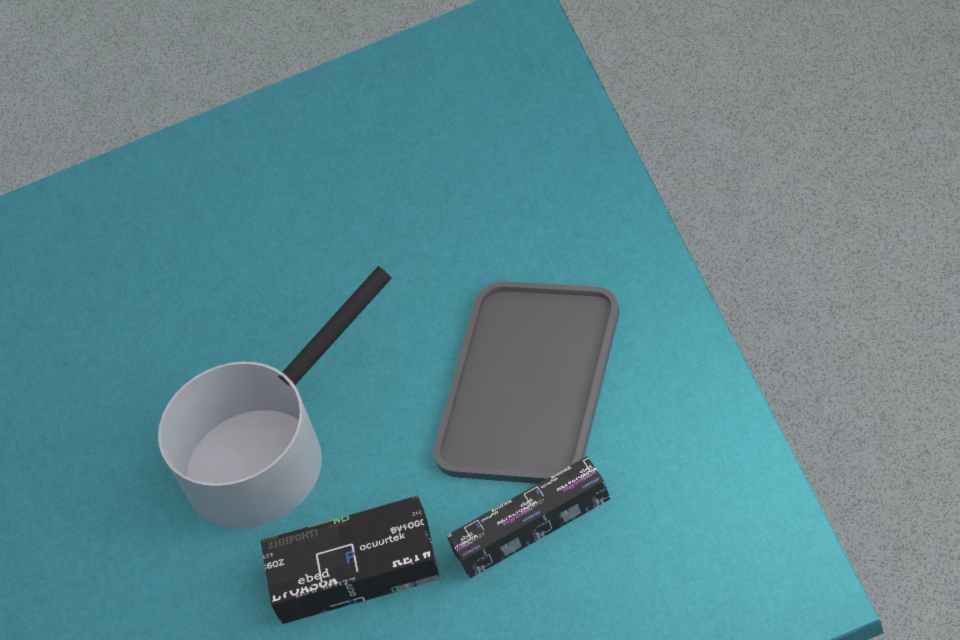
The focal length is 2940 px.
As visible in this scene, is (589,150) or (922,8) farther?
(922,8)

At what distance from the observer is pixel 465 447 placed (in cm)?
336.5

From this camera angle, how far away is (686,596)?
10.454 ft

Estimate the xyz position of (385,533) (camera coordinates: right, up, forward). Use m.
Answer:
(-0.105, -0.237, 3.269)

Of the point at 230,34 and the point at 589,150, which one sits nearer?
the point at 589,150

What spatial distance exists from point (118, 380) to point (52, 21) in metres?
1.530

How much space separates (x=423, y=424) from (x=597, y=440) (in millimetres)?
210

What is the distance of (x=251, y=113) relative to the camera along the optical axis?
12.313 ft

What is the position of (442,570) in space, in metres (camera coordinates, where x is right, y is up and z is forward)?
(-0.042, -0.279, 3.275)

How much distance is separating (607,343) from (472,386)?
0.165m

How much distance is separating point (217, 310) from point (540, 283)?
404 mm

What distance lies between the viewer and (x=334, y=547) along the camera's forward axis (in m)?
3.273

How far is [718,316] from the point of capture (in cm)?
340.1

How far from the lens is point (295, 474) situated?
333.5 centimetres

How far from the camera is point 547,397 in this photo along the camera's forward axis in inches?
133.13

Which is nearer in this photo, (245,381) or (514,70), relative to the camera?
(245,381)

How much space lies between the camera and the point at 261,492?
3316 mm
